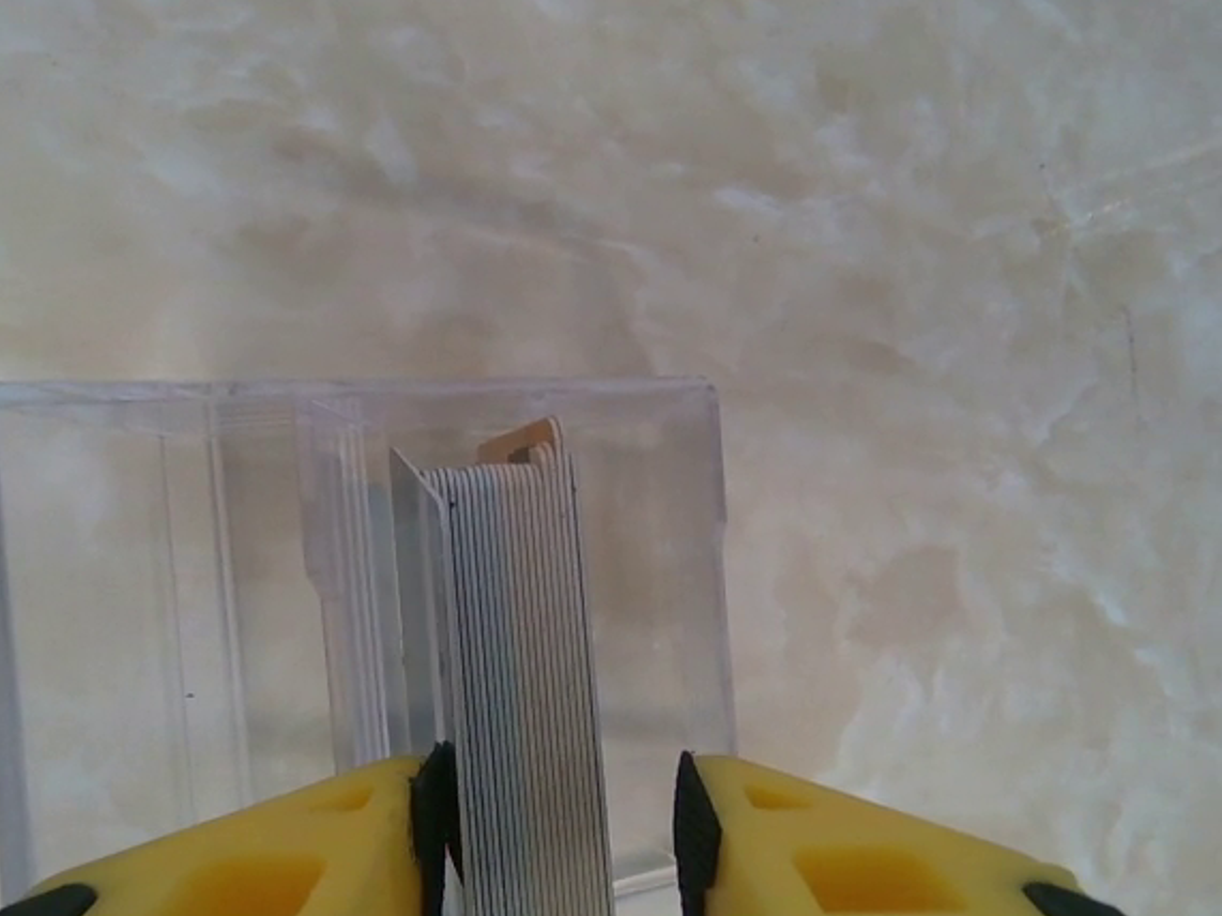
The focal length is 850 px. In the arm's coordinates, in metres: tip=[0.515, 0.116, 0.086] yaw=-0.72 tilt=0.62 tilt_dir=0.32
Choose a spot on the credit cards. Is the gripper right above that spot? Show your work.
Credit cards: at (525, 662)
Going straight down, the gripper lands at: (553, 788)
Error right in the image ≈ -0.003 m
Error up in the image ≈ 0.014 m
Image right, in the arm's axes = (cos(yaw), sin(yaw)) = (cos(-0.72), sin(-0.72)) = (0.752, -0.659)
Image up, in the arm's axes = (-sin(yaw), cos(yaw)) = (0.659, 0.752)
Move = error right × image right + error up × image up = -0.003 × (0.752, -0.659) + 0.014 × (0.659, 0.752) = (0.007, 0.013) m
New position = tip + move = (0.515, 0.116) + (0.007, 0.013) = (0.522, 0.129) m
Length of the move = √(0.007² + 0.013²) = 0.015 m
Lined up (within 0.02 m)? 0.015 < 0.02, so yes
